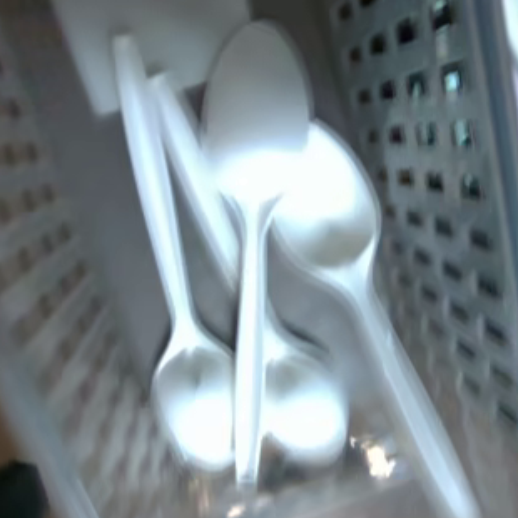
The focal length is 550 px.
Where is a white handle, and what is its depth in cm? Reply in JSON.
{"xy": [139, 116], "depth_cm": 18.2}
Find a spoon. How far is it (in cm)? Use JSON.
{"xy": [326, 223], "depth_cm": 19.5}
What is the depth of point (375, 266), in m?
0.211
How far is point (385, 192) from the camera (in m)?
0.195
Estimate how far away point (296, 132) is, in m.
0.181
